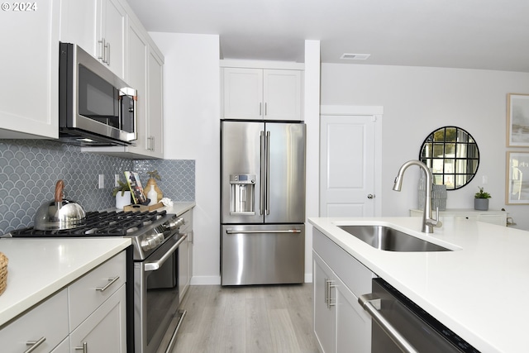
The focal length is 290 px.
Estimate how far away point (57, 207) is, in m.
1.534
